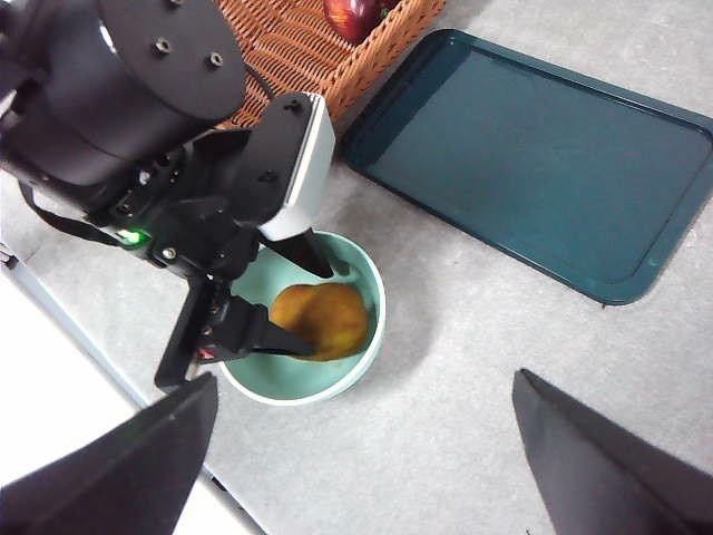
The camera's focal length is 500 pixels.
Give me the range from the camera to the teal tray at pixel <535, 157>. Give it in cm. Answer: 39.2cm
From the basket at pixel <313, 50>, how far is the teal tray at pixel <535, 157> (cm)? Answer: 24.2cm
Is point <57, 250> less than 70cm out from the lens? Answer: Yes
